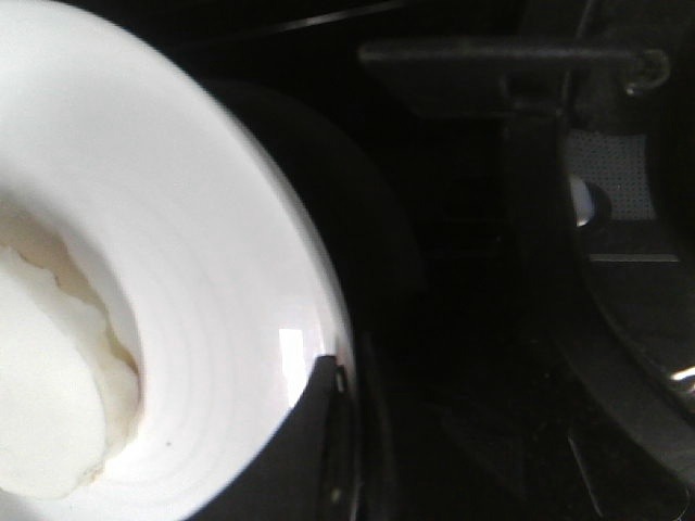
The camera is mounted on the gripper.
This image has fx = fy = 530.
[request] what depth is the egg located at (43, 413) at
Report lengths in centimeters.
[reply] 14.7 cm.
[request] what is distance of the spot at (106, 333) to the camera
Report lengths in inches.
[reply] 5.5 in.
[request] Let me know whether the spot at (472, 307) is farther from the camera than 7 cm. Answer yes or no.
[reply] Yes.
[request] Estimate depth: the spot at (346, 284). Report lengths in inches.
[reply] 6.1 in.
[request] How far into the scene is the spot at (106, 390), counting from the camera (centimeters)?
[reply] 14.1 cm.
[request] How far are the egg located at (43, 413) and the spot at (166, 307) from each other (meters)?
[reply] 0.050 m.
